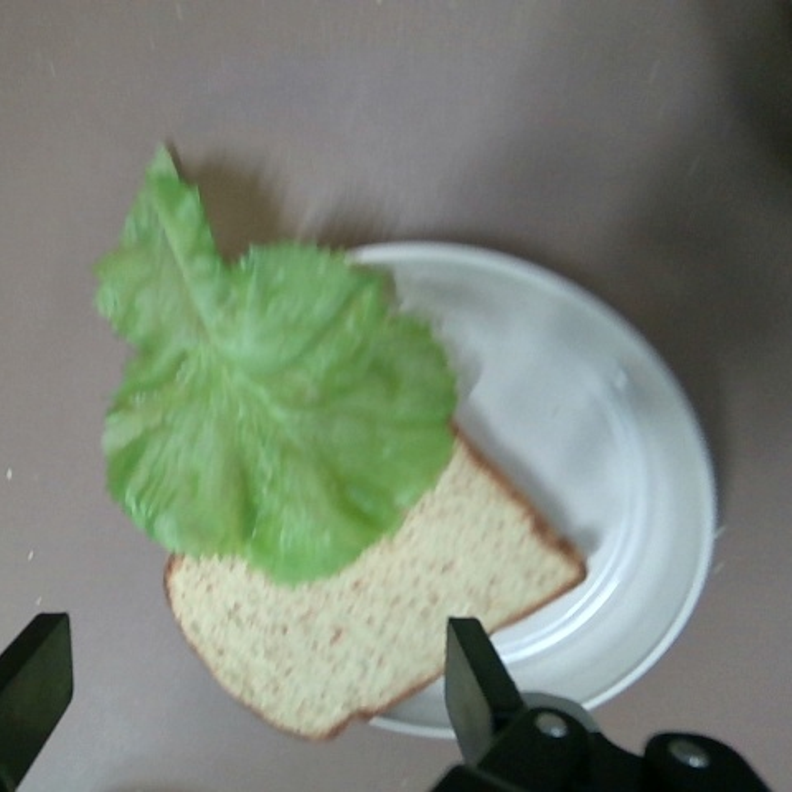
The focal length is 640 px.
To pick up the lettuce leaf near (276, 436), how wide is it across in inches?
Approx. 6in.
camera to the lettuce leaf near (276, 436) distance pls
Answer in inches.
Approx. 9in.
